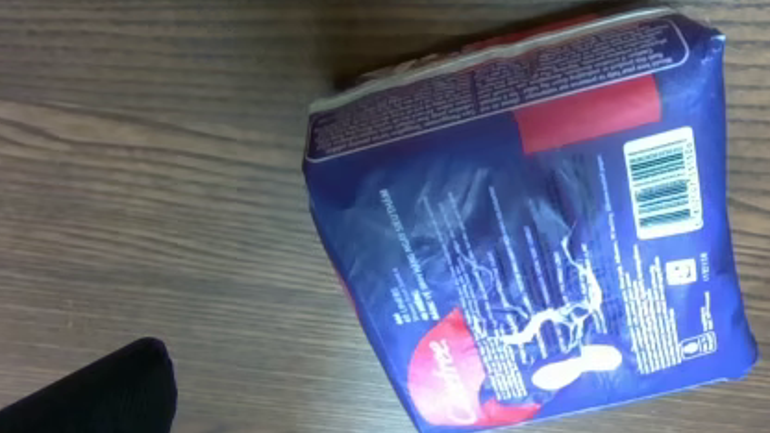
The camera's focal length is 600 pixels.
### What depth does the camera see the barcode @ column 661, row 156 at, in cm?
16.1 centimetres.

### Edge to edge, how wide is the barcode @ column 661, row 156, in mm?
Something like 18 millimetres.

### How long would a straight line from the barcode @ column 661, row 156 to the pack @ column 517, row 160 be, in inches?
approx 1.5 inches

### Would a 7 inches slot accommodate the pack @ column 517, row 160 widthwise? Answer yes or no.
yes

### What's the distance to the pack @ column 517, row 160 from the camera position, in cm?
That's 16.0 centimetres.

